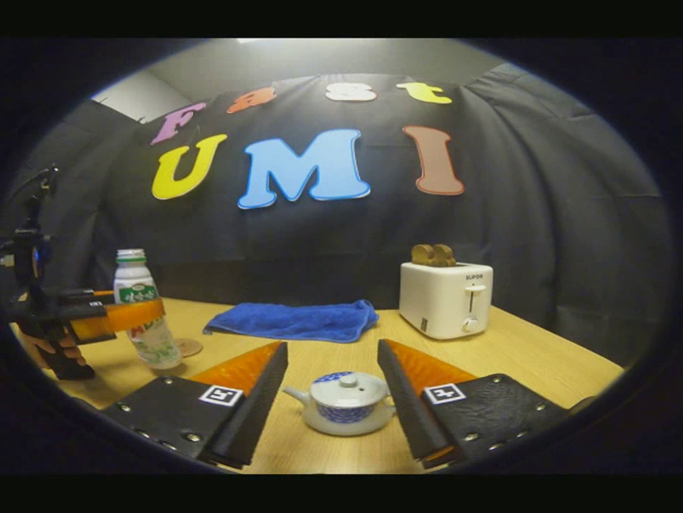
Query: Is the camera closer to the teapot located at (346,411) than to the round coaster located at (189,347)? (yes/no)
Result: yes
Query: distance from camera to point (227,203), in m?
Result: approx. 0.615 meters
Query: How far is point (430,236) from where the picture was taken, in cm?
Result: approx. 58.6 centimeters
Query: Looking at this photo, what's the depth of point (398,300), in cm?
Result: approx. 59.6 centimeters
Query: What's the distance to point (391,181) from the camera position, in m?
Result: approx. 0.576 meters
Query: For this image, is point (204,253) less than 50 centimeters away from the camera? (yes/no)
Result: no
